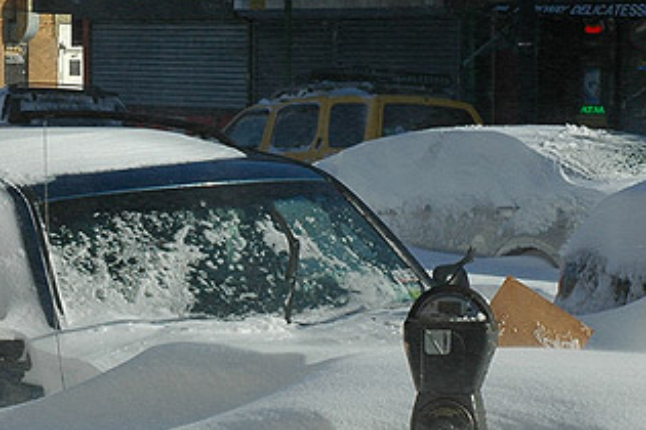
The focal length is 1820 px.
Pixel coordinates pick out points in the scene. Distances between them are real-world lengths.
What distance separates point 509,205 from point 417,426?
33.0 ft

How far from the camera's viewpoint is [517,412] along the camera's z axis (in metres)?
5.14

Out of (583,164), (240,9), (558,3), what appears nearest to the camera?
(583,164)

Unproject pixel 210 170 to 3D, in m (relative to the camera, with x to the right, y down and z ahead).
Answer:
(-0.43, -0.17, 7.02)

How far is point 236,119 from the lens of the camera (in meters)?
19.8

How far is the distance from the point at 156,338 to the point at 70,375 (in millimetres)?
327

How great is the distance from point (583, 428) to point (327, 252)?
220cm

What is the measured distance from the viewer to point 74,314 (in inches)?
246

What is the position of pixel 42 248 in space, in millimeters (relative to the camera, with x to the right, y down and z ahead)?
(-977, 118, 6364)

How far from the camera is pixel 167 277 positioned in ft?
21.5

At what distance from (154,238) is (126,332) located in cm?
47

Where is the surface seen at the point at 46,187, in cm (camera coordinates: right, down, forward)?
(-99, -10, 653)

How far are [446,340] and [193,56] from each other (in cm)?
2722

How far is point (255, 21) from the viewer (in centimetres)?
3024

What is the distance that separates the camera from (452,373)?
4.61 metres

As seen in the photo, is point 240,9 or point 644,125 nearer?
point 644,125

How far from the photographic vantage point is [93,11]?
32.4 metres

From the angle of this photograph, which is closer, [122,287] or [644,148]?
[122,287]

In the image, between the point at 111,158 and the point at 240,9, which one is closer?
the point at 111,158

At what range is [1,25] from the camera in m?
47.6

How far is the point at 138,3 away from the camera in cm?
3166

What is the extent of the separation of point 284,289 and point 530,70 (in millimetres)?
15007

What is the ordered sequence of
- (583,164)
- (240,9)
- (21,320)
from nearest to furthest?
(21,320) → (583,164) → (240,9)
